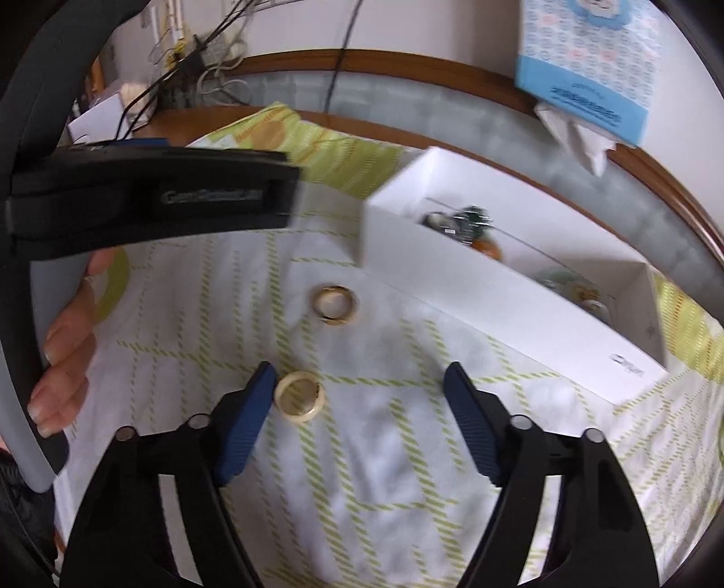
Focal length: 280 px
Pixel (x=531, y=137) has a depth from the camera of twenty-seven centimetres.
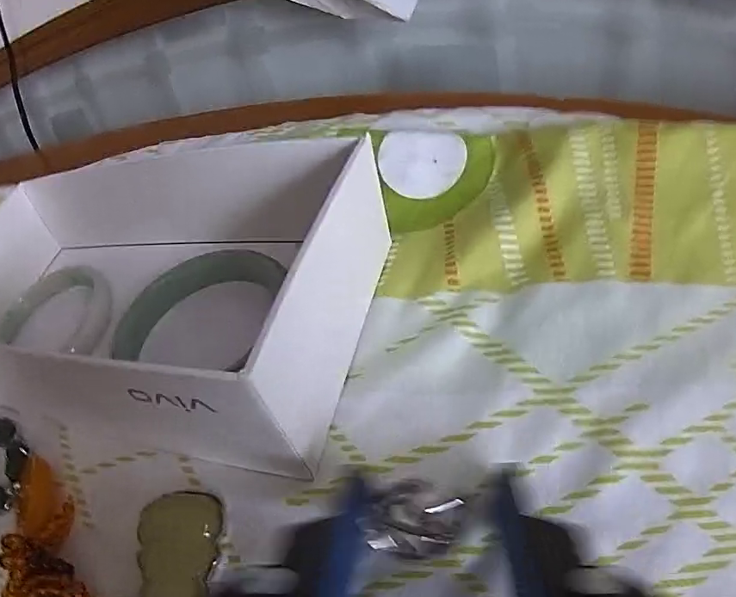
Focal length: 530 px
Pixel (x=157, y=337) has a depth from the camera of eighteen centimetres.
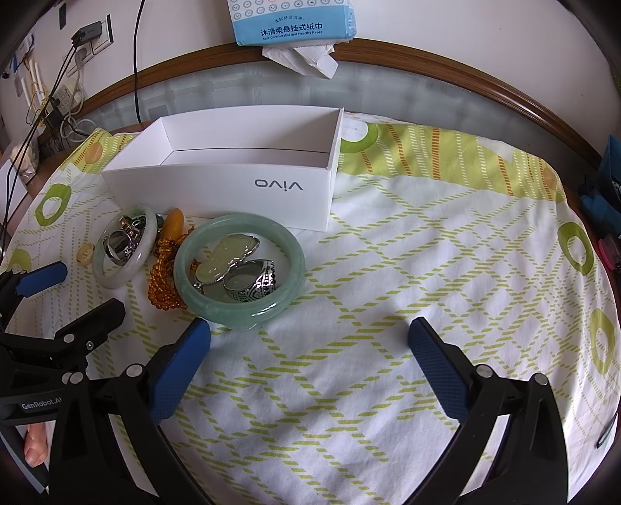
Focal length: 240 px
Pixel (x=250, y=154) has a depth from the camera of twenty centimetres.
